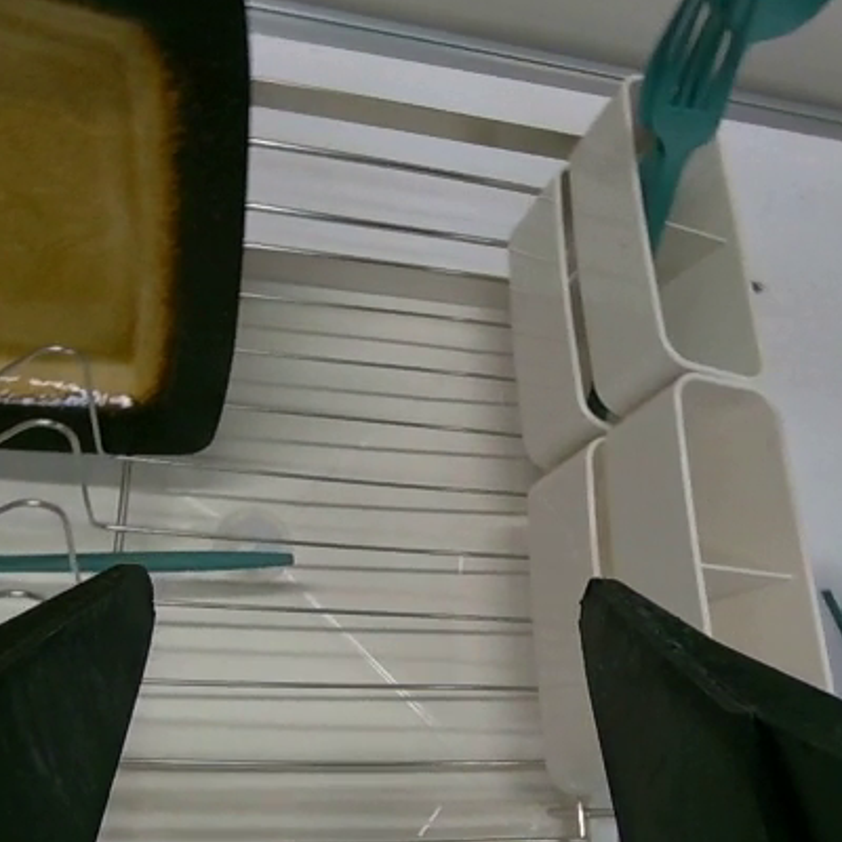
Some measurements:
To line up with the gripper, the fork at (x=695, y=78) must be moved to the left in this image.
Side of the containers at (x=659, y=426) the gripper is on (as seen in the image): left
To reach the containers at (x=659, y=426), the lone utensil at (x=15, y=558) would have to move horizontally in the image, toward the right.
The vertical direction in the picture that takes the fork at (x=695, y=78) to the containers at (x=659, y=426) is down.
